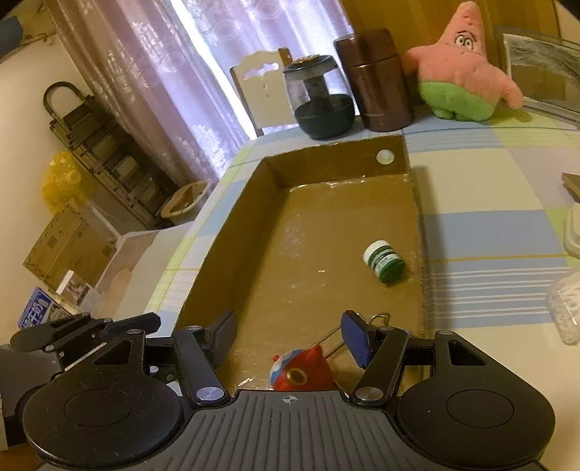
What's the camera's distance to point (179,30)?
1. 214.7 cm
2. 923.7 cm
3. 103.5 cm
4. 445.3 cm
3.
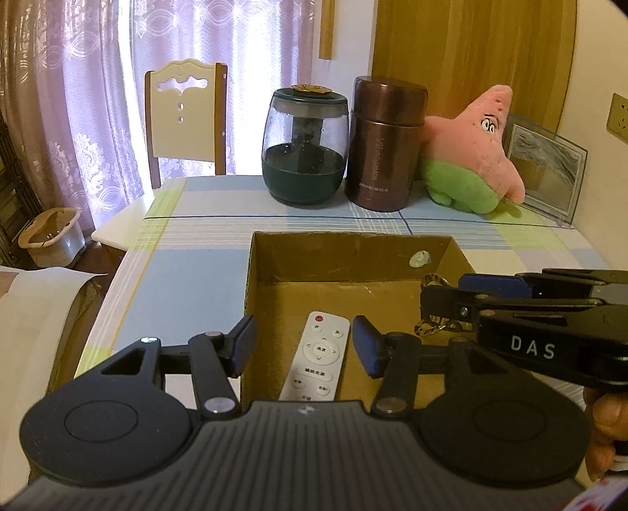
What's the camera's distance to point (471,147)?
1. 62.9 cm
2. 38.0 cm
2.
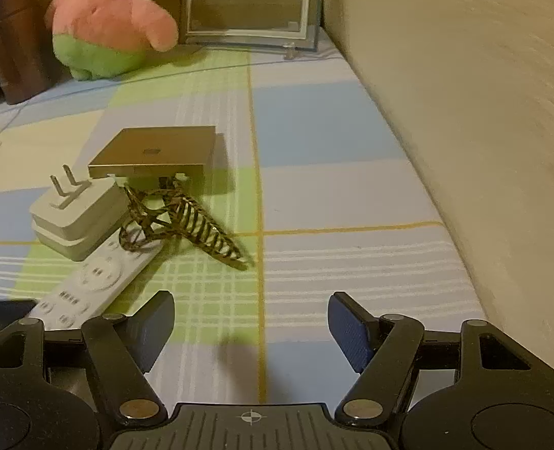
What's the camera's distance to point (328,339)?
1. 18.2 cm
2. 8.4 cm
1.
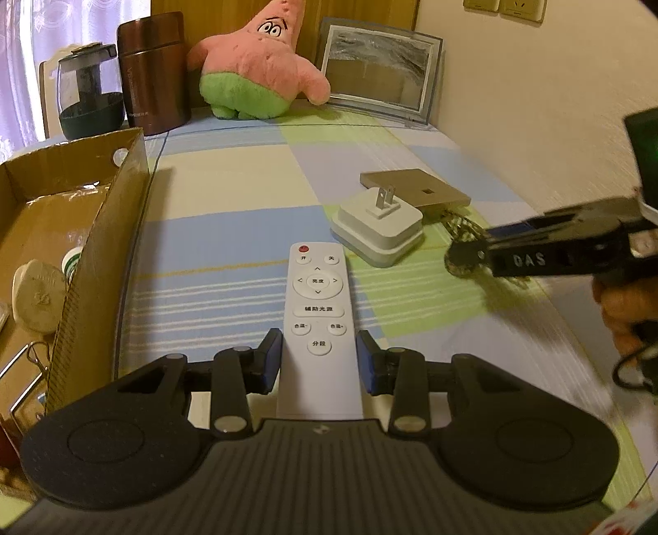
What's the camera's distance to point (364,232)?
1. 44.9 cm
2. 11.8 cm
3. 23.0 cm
3.
